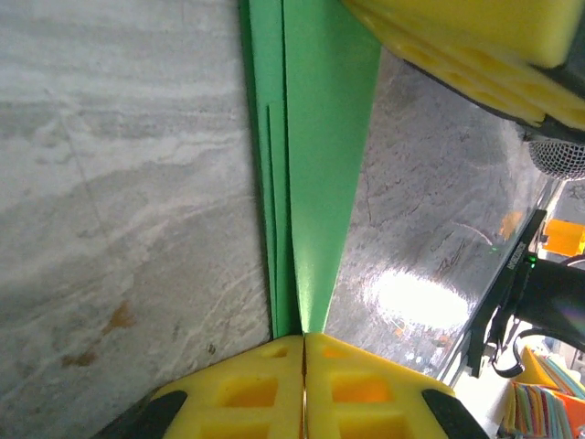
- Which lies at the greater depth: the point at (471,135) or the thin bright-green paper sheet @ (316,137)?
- the point at (471,135)
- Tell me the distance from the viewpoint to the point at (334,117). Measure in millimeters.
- about 82 millimeters
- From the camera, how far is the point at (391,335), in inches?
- about 5.9 inches
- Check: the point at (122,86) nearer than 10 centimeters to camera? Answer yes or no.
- yes
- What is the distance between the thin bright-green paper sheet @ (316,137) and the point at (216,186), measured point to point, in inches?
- about 1.1 inches
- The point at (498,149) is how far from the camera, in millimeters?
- about 206 millimeters
